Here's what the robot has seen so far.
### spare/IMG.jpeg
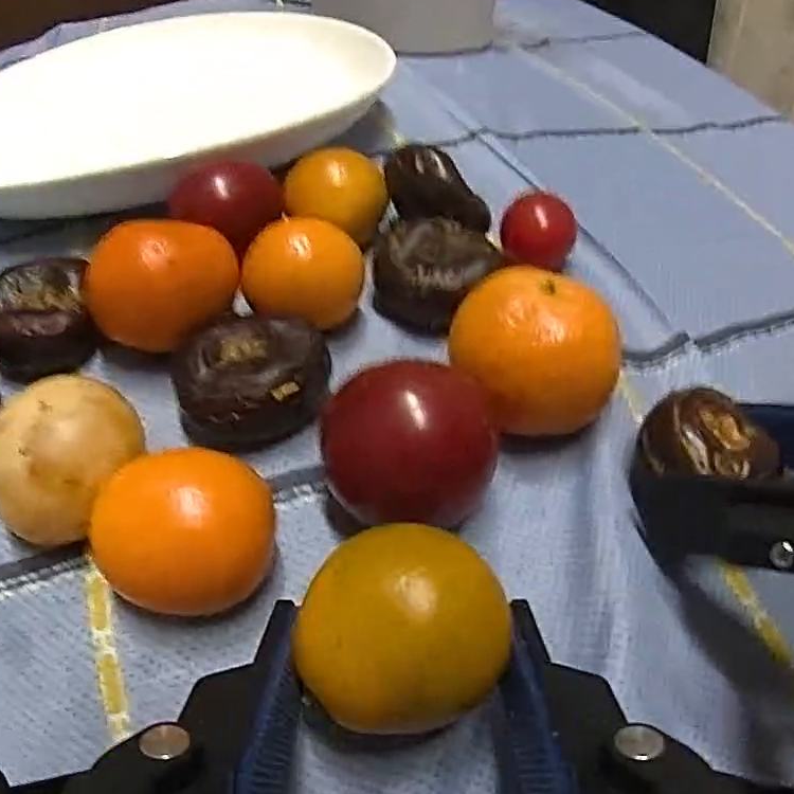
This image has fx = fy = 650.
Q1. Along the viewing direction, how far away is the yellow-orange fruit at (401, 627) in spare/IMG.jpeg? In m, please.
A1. Roughly 0.098 m

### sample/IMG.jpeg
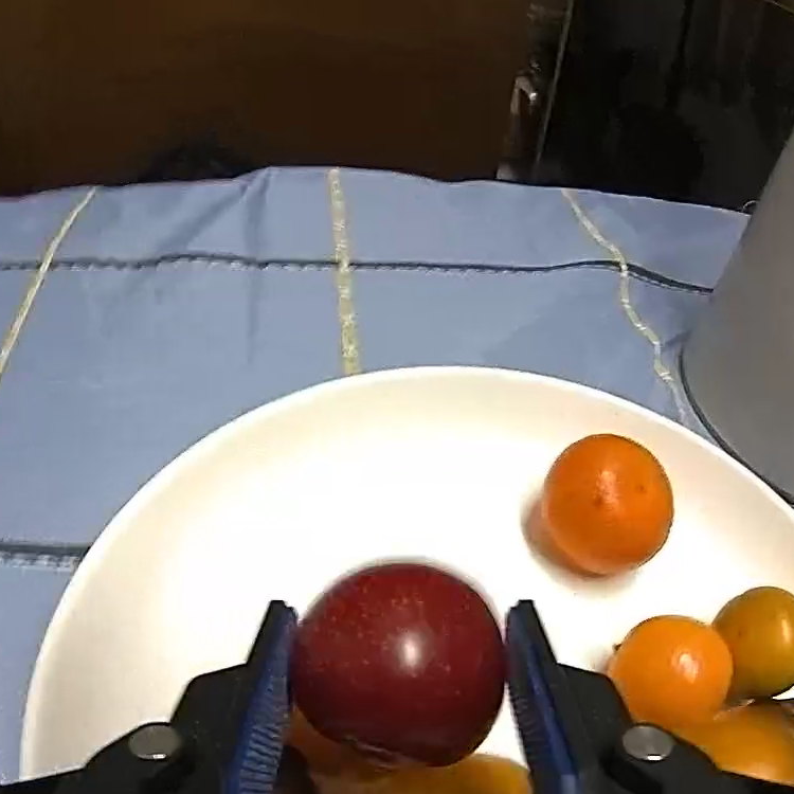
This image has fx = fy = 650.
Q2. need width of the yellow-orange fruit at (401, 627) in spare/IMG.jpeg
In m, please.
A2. Roughly 0.036 m

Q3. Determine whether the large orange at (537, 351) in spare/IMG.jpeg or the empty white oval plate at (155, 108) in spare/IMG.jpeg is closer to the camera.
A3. The large orange

